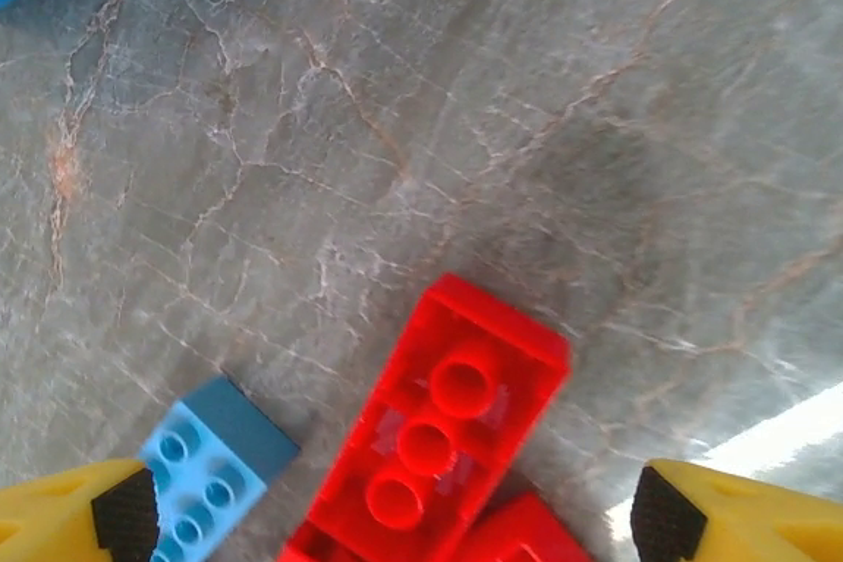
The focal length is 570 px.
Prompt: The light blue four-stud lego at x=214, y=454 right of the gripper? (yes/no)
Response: no

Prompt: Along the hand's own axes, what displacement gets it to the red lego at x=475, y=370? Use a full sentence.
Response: Reaching the red lego at x=475, y=370 means the fingers travel 1.7 centimetres right, 0.1 centimetres up and 3.0 centimetres forward.

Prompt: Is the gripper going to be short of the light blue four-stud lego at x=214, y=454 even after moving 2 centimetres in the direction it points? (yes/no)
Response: yes

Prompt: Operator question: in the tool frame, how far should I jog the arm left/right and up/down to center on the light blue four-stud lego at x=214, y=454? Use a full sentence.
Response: Aligning the claw with the light blue four-stud lego at x=214, y=454 in the gripper's own frame takes 4.5 centimetres left and 3.2 centimetres down.

